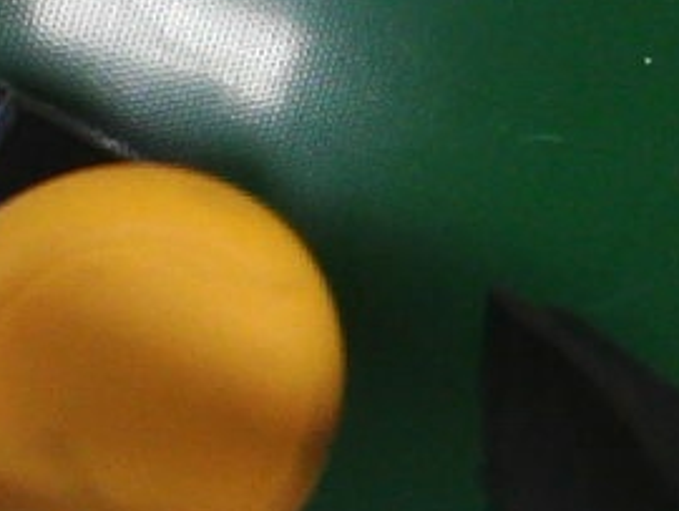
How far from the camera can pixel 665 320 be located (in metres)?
0.207

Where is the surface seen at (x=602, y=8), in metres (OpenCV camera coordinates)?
(0.040, -0.038, 0.191)

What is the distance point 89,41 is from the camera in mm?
171

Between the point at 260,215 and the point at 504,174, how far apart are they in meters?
0.087

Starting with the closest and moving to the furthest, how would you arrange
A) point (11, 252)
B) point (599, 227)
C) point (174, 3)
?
point (11, 252), point (174, 3), point (599, 227)

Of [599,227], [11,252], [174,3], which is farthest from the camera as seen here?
[599,227]

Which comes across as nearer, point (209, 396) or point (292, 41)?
point (209, 396)

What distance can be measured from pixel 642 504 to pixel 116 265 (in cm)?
4.4

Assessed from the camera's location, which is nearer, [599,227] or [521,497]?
[521,497]

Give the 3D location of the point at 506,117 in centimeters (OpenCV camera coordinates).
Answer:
(2.5, -2.1, 19.1)

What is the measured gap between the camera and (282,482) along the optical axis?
0.111 metres

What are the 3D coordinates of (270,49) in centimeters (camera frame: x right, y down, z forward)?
(-1.0, -3.0, 17.9)

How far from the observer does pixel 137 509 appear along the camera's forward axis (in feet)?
0.347

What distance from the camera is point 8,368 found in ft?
0.331

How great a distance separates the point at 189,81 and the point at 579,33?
2.38 inches

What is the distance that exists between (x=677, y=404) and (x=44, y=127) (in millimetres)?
97

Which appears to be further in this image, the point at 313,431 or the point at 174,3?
the point at 174,3

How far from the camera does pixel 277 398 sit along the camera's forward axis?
0.110 meters

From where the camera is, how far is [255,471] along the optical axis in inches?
4.30

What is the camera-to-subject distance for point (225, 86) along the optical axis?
178 millimetres

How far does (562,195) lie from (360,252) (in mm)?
33

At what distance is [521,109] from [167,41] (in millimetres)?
56

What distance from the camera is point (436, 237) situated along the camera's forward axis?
0.193 metres
